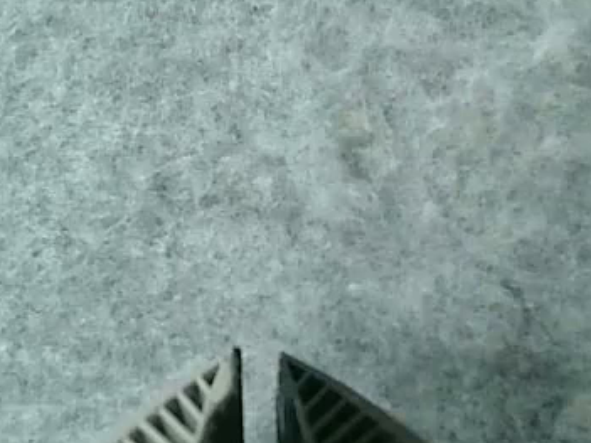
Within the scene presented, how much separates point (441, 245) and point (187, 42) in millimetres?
69

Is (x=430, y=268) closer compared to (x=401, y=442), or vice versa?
(x=401, y=442)

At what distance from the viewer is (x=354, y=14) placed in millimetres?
162

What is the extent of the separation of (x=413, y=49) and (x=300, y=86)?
0.02 m

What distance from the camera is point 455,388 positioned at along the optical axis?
0.14 m

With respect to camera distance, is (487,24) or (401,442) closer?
(401,442)

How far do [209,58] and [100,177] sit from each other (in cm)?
3.4

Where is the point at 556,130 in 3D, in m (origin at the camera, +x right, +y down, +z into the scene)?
(0.051, -0.018, 0.148)

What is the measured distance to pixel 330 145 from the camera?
155 mm

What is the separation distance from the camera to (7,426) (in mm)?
151

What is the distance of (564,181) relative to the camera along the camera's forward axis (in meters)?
0.14

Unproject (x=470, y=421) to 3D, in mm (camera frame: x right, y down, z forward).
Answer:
(32, 37, 136)

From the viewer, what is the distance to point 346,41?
0.526 feet

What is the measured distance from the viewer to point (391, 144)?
153 millimetres

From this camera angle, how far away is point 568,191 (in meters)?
0.14

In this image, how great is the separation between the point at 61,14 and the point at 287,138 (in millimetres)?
60

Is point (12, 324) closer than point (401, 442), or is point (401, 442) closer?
point (401, 442)

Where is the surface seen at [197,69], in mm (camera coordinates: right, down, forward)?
(-20, -32, 164)

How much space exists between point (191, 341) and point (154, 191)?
1.26 inches

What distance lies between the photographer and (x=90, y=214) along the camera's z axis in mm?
159
